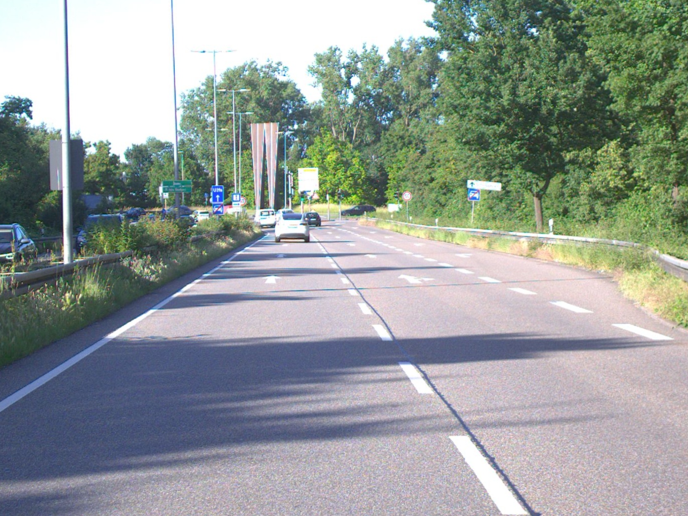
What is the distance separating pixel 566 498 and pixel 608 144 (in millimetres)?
58558

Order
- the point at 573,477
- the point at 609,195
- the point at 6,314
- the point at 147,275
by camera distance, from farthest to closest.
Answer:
the point at 609,195
the point at 147,275
the point at 6,314
the point at 573,477

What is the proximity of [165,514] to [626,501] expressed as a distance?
2.49 metres

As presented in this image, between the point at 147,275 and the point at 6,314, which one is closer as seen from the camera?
the point at 6,314

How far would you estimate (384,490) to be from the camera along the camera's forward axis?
9.48 meters

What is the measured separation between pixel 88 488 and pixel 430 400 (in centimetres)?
492

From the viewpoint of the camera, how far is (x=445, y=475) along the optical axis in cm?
1006

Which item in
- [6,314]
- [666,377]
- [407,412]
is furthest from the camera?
[6,314]

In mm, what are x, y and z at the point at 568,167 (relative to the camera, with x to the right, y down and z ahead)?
(8794, -3540, 67929)

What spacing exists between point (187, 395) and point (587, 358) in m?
5.25

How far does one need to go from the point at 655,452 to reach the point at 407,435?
179cm

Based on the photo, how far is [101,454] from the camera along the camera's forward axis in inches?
428

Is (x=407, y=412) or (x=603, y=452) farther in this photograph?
(x=407, y=412)

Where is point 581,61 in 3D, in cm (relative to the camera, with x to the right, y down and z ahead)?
(892, -734, 6520)

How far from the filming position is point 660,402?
13831mm

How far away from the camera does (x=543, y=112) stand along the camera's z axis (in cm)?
6689

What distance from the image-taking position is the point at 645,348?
1949cm

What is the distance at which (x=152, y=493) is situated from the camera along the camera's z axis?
938cm

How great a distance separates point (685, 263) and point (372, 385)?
50.5 ft

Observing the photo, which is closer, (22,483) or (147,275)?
(22,483)

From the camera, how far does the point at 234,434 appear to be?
12.0m

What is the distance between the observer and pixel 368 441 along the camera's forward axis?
37.3ft

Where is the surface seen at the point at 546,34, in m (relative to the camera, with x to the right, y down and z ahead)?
(7.92, -8.66, 67.62)
